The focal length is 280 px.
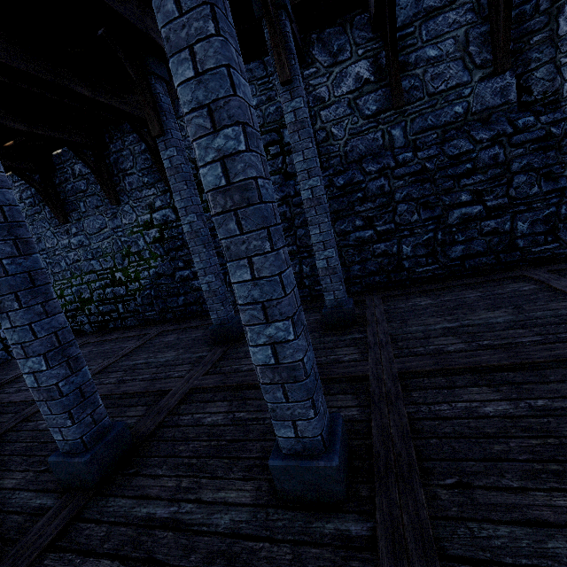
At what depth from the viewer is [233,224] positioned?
1.80 metres

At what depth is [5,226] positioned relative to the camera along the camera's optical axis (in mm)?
2529

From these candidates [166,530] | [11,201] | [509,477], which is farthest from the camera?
[11,201]

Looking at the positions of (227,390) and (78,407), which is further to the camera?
(227,390)

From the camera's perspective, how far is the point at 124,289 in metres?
9.64

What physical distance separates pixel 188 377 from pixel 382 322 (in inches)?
135

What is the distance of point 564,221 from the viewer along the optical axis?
567 cm

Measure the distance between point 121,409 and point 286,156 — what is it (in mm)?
6422

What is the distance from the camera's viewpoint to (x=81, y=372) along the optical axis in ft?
9.59

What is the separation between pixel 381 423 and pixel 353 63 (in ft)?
23.4

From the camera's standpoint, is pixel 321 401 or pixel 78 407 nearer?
pixel 321 401

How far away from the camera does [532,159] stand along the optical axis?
554 centimetres

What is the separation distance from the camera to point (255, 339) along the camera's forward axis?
1968mm

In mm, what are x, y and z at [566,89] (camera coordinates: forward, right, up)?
(5309, 5300, 3625)

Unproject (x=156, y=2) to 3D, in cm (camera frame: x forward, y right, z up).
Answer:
(158, -71, 157)

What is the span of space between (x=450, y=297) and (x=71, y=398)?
588 centimetres

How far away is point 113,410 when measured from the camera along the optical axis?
14.2ft

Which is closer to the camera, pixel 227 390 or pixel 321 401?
pixel 321 401

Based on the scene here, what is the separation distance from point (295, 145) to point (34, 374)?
14.8ft

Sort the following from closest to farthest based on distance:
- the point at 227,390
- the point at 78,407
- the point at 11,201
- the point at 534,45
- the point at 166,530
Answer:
the point at 166,530 < the point at 11,201 < the point at 78,407 < the point at 227,390 < the point at 534,45

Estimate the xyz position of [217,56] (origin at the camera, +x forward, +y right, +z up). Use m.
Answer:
(1.57, -0.37, 1.26)

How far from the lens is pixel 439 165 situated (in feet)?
19.8

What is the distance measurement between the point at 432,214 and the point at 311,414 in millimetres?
5763
